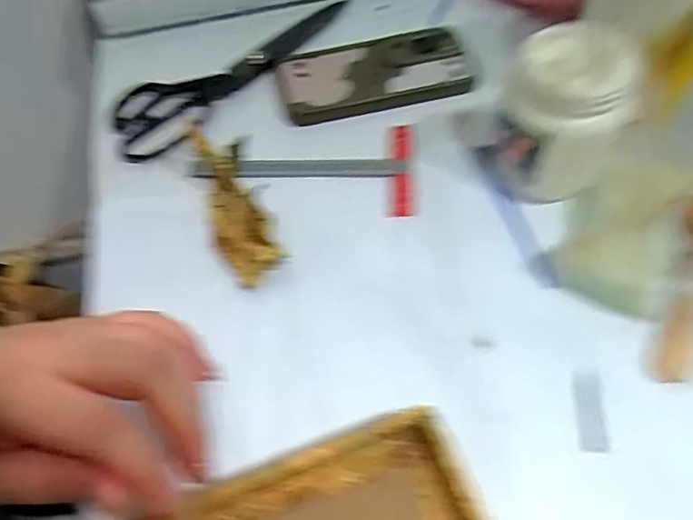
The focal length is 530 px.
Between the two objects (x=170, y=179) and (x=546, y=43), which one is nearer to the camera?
(x=546, y=43)

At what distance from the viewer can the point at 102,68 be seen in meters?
0.632

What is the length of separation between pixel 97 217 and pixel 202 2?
0.751ft

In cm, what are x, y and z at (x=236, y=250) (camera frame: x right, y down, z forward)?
(-7.4, -0.6, 35.8)

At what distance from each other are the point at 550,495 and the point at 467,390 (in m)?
0.068

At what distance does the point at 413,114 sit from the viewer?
0.427m

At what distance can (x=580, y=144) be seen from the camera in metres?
0.326

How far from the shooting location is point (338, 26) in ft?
1.632

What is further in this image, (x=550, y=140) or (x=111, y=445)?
(x=550, y=140)

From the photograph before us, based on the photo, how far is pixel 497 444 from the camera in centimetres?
29.7

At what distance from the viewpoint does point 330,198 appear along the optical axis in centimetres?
39.3

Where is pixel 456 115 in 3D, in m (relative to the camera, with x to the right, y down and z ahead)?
(0.088, -0.116, 0.425)

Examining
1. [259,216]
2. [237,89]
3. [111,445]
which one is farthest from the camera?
[237,89]

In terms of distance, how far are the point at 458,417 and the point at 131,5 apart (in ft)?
1.501

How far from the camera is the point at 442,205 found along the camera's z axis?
0.378m

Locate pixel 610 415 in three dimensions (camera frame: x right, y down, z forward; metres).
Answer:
(0.144, 0.084, 0.288)

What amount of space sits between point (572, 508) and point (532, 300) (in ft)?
0.380

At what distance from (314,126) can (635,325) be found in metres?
0.272

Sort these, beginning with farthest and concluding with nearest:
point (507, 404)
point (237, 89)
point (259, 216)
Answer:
point (237, 89)
point (259, 216)
point (507, 404)

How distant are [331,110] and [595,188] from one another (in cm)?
20.8

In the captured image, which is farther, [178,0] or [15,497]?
[178,0]

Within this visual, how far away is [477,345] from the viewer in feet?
1.033

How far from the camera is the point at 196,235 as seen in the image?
0.385 m
